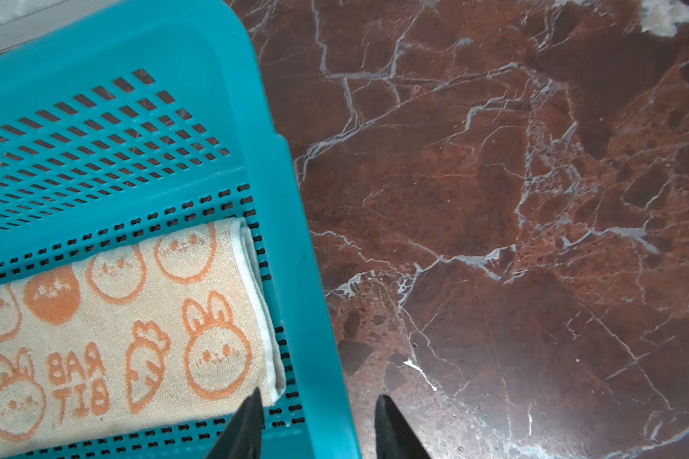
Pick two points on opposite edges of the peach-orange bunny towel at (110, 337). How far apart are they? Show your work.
Physical size ≈ 12.0 cm
Edges: (91, 256), (133, 431)
Size in the image = sqrt((133 - 91)^2 + (431 - 256)^2) = 180 px
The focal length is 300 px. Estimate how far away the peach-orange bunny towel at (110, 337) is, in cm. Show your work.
Depth = focal length * physical size / size in the image = 300 * 12.0 / 180 = 20.0 cm
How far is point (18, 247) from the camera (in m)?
0.237
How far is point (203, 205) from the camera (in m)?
0.210
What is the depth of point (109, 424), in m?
0.214
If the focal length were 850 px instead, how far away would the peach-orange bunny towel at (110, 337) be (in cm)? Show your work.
Depth = focal length * physical size / size in the image = 850 * 12.0 / 180 = 56.7 cm
